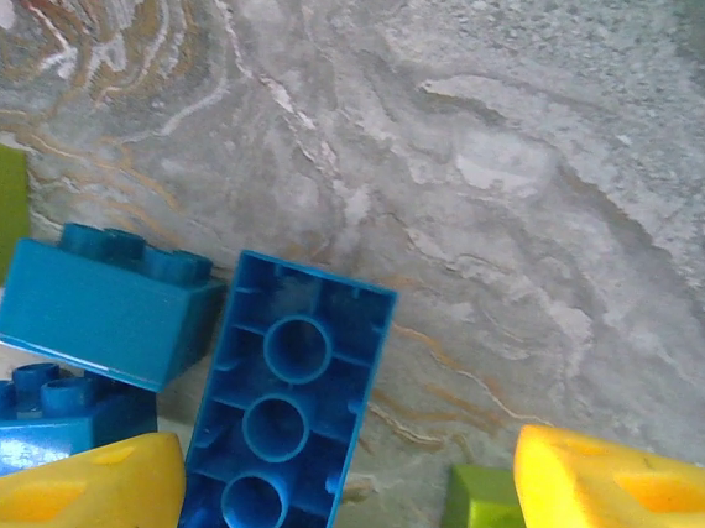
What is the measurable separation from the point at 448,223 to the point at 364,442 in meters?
0.058

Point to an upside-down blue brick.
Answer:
(287, 418)

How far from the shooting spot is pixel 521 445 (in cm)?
9.1

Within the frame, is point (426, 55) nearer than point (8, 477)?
No

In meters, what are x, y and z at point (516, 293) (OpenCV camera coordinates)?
(0.040, 0.007, 0.120)

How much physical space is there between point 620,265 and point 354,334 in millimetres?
69

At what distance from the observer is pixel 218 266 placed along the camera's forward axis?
0.116 m

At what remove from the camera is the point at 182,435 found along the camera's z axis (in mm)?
117

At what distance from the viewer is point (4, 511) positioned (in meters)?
0.065

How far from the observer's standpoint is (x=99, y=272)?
3.37 inches

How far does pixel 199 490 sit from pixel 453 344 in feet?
0.217

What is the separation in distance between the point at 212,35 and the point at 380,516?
0.409 feet

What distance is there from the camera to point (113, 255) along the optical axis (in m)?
0.098

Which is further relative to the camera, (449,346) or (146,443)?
(449,346)

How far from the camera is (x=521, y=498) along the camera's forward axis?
9.3 cm

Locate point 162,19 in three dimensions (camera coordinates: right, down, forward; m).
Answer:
(-0.045, -0.059, 0.115)

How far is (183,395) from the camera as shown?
116 mm
